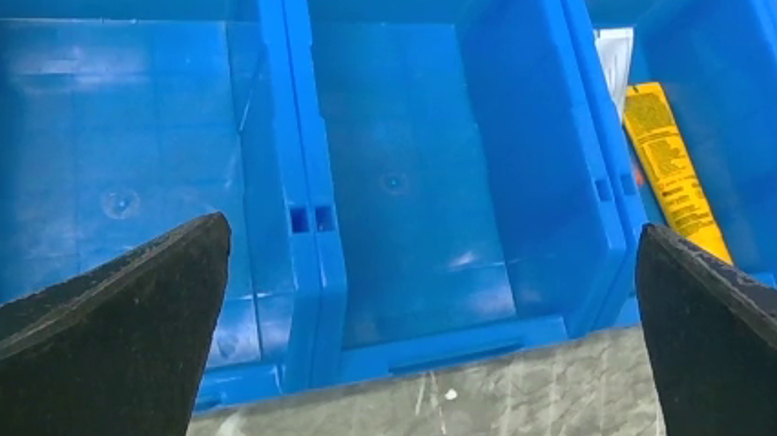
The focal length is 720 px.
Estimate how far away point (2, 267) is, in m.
0.348
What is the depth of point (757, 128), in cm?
46.2
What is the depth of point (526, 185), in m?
0.419
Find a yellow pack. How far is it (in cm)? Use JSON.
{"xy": [650, 121], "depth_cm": 51.4}
